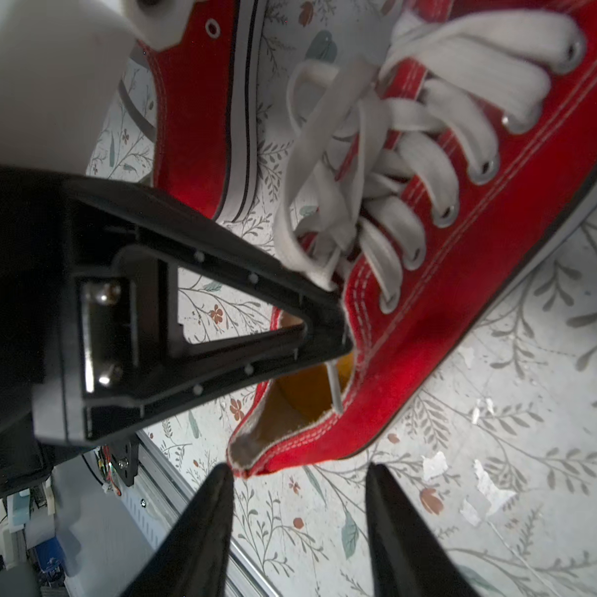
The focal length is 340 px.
Question: need to line the fingers up with the shoe at x=485, y=289, which way, left or right?
Answer: right

Question: Along the gripper's forward direction, how far do the fingertips have left to the shoe at x=485, y=289? In inches, please. Just the number.
Answer: 1.6

Question: Compute the up-down displacement of the shoe at x=485, y=289 from the gripper's pointing axis in the tool frame. In inches, please. Just the number. Use signs: + is down.
Answer: -1.5

